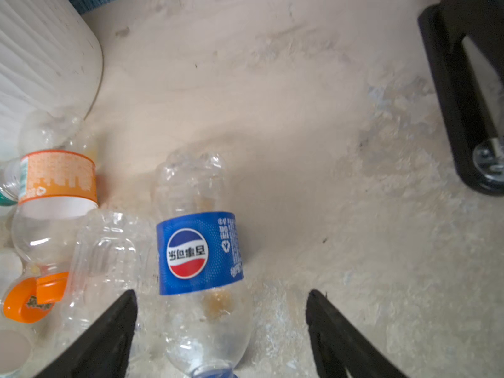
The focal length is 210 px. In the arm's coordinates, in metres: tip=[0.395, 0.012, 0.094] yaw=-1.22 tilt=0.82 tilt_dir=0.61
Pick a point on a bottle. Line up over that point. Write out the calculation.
Bottle: pixel (209, 280)
Going straight down, the gripper lands at: (246, 287)
Gap right in the picture ≈ -0.013 m
Gap up in the picture ≈ 0.009 m
Picture right, in the arm's axes = (cos(yaw), sin(yaw)) = (cos(-1.22), sin(-1.22)) = (0.344, -0.939)
Picture up, in the arm's axes = (-sin(yaw), cos(yaw)) = (0.939, 0.344)
Move = gap right × picture right + gap up × picture up = -0.013 × (0.344, -0.939) + 0.009 × (0.939, 0.344) = (0.004, 0.015) m
Goal = tip + move = (0.395, 0.012) + (0.004, 0.015) = (0.399, 0.027) m
Distance to move = √(0.004² + 0.015²) = 0.016 m
Lined up already (within 0.02 m)? 0.016 < 0.02, so yes
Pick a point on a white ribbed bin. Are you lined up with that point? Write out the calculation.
White ribbed bin: pixel (12, 55)
Going straight down, the gripper lands at: (246, 287)
Gap right in the picture ≈ -0.182 m
Gap up in the picture ≈ 0.176 m
Picture right, in the arm's axes = (cos(yaw), sin(yaw)) = (cos(-1.22), sin(-1.22)) = (0.344, -0.939)
Picture up, in the arm's axes = (-sin(yaw), cos(yaw)) = (0.939, 0.344)
Move = gap right × picture right + gap up × picture up = -0.182 × (0.344, -0.939) + 0.176 × (0.939, 0.344) = (0.103, 0.231) m
Goal = tip + move = (0.395, 0.012) + (0.103, 0.231) = (0.498, 0.243) m
Distance to move = √(0.103² + 0.231²) = 0.253 m
Lined up (within 0.02 m)? 0.253 ≥ 0.02, so no
